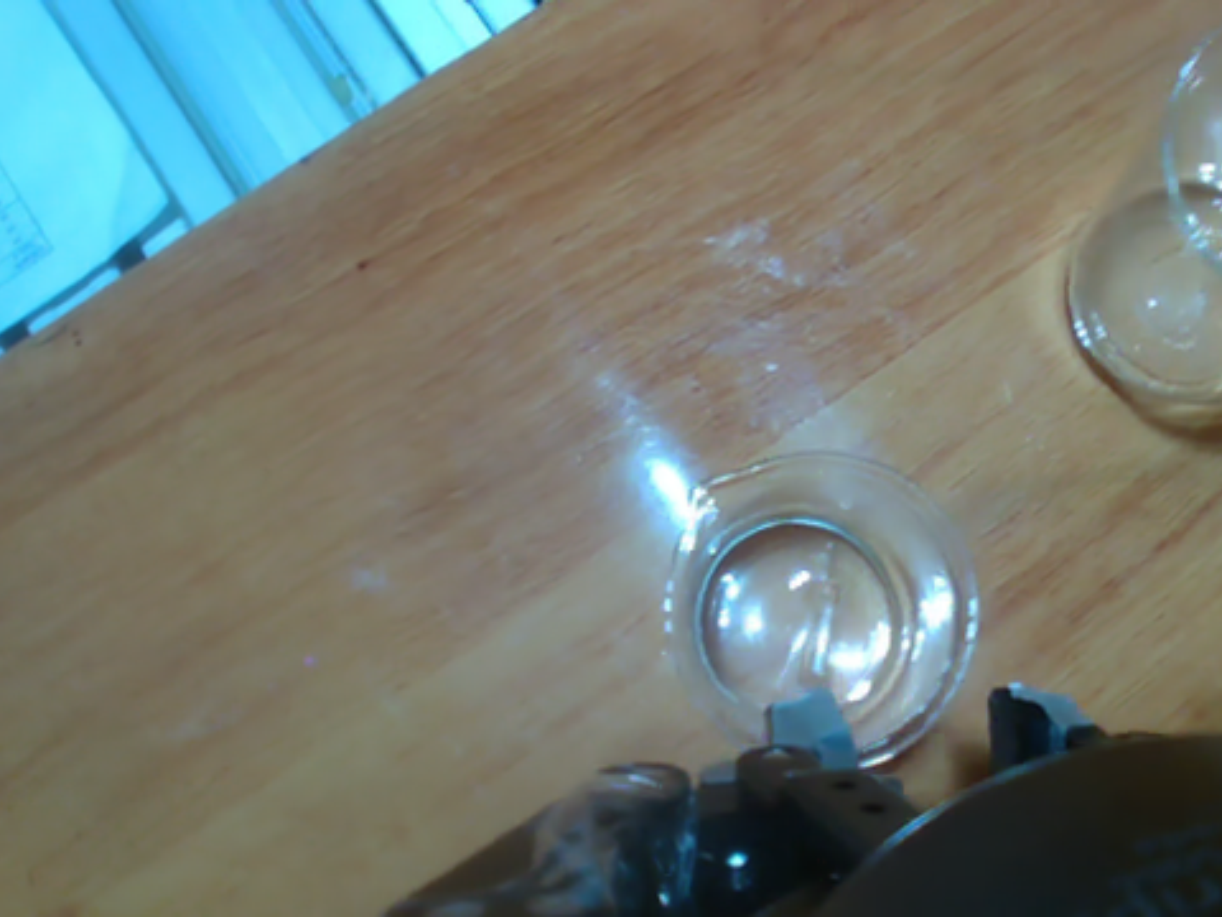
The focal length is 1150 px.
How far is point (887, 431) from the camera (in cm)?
35.6
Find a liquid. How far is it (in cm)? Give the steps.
Pixel: (798, 625)
Endpoints: (702, 606), (897, 628)
Apparent span = √((897 - 702)² + (628 - 606)²) = 196 px
Actual span ≈ 5.8 cm
Depth = focal length × actual span / apparent span = 1150 × 5.8 / 196 = 34.0 cm
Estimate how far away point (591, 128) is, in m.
0.38
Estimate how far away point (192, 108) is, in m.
0.38
